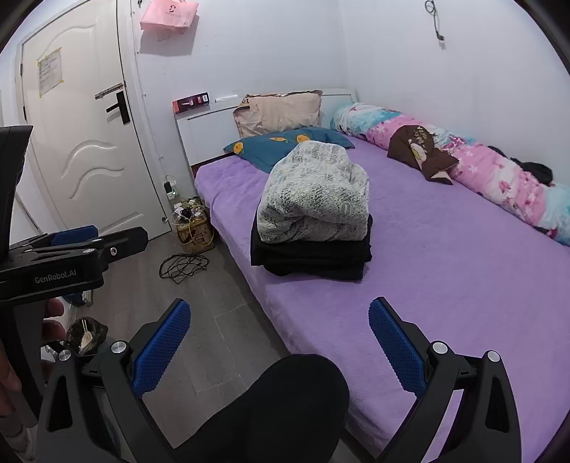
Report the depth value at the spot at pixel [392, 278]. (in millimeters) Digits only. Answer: 501
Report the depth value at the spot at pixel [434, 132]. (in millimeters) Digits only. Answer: 1037
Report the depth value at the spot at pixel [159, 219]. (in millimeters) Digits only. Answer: 1594
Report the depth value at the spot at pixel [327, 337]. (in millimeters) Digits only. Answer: 426
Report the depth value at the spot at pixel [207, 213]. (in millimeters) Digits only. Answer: 1411
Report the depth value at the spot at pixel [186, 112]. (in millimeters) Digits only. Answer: 1263
